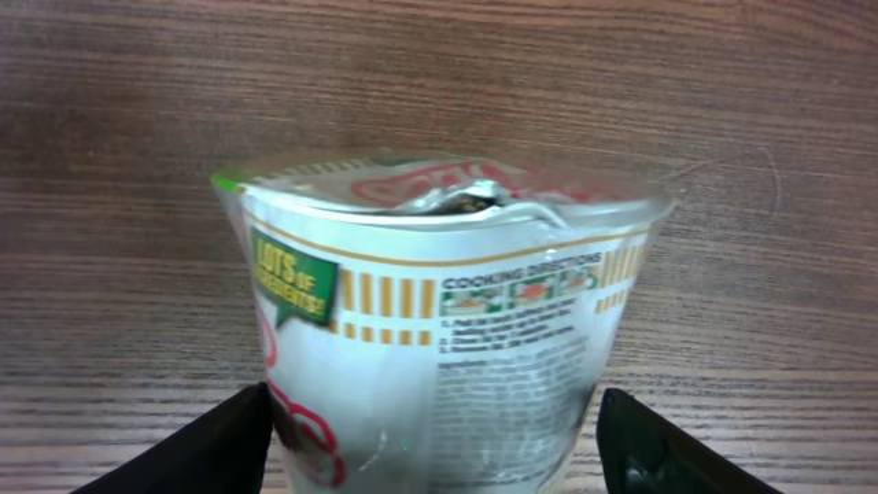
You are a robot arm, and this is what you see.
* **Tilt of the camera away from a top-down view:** 11 deg
